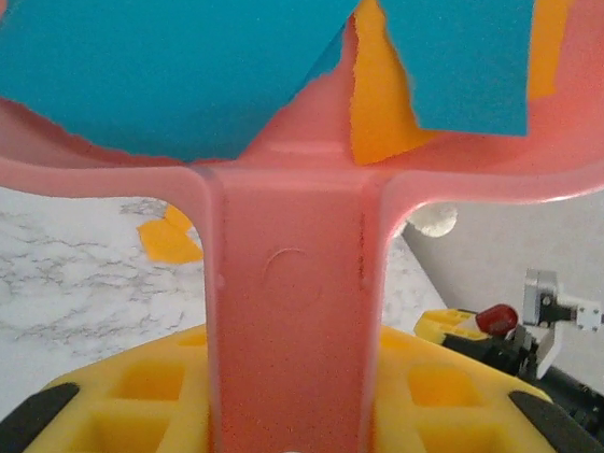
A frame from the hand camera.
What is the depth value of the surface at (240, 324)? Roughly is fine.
6 cm

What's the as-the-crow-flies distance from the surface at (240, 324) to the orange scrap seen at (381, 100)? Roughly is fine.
5 cm

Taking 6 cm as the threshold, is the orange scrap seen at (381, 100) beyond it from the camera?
yes

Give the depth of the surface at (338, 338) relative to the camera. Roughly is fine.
6 cm

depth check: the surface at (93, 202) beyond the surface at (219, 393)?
yes

